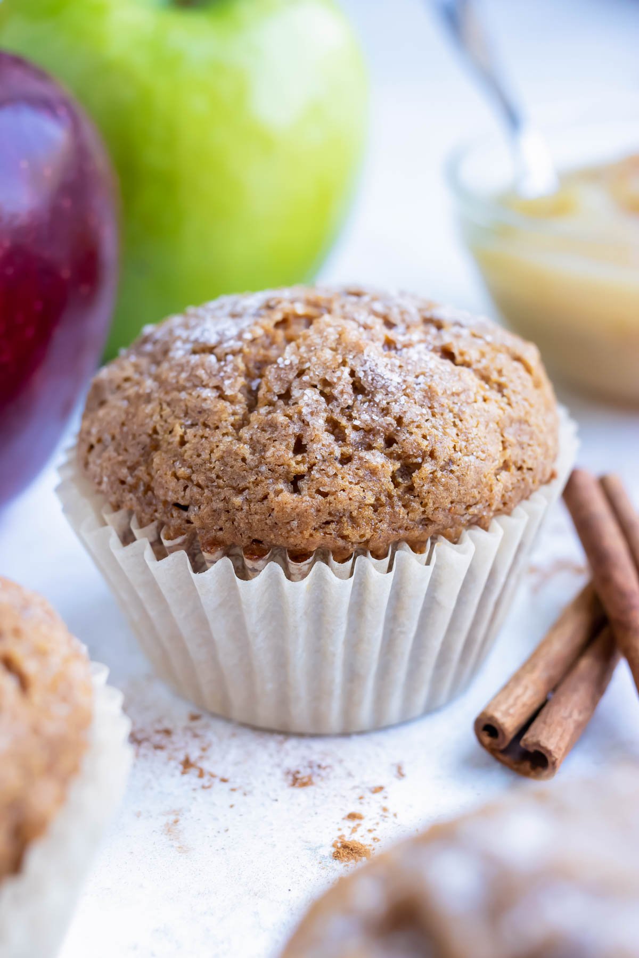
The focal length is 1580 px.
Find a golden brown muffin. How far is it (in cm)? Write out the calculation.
Pixel: (320, 421)
Edges: (82, 429), (554, 418)
Apparent span = sqrt((554 - 82)^2 + (429 - 418)^2) = 472 px
True span: about 6.4 cm
Depth = focal length * true span / apparent span = 1580 * 6.4 / 472 = 21.4 cm
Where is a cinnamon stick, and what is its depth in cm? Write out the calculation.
Pixel: (540, 672)
Edges: (485, 747), (596, 596)
Apparent span = sqrt((596 - 485)^2 + (747 - 596)^2) = 187 px
True span: about 2.7 cm
Depth = focal length * true span / apparent span = 1580 * 2.7 / 187 = 22.8 cm
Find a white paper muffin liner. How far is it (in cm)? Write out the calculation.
Pixel: (314, 614)
Edges: (127, 614), (502, 614)
Apparent span = 502 - 127 = 375 px
True span: about 5.2 cm
Depth = focal length * true span / apparent span = 1580 * 5.2 / 375 = 21.9 cm
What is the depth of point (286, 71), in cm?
29.3
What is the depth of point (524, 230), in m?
0.29
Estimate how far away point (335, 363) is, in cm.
21.5
